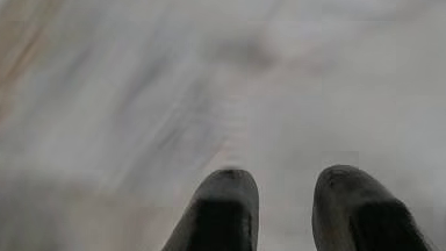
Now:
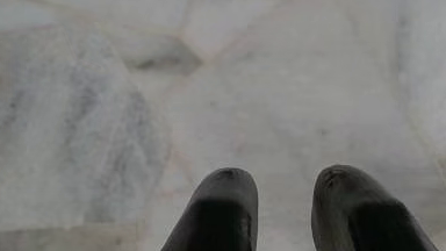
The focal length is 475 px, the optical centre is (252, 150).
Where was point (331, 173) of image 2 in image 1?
on the gripper
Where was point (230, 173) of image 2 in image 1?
on the gripper
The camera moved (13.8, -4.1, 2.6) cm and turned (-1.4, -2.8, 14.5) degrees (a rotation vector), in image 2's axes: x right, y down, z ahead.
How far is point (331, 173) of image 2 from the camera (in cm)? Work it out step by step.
Same point in image 1: it moves with the camera, so can't triangulate
Depth by eye ≈ 9.6 cm
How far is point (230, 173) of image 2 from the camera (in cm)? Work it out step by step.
Same point in image 1: it moves with the camera, so can't triangulate
Depth by eye ≈ 9.3 cm
